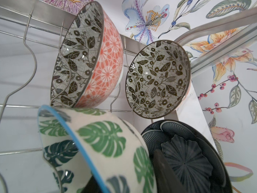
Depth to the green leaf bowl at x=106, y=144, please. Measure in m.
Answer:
0.063
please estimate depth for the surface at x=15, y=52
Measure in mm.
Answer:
173
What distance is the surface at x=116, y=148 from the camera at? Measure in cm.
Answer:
6.4
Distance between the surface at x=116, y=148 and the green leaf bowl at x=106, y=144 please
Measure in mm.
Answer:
6
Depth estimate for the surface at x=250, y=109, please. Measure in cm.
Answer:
35.3
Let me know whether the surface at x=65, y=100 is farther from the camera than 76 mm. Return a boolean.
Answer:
true
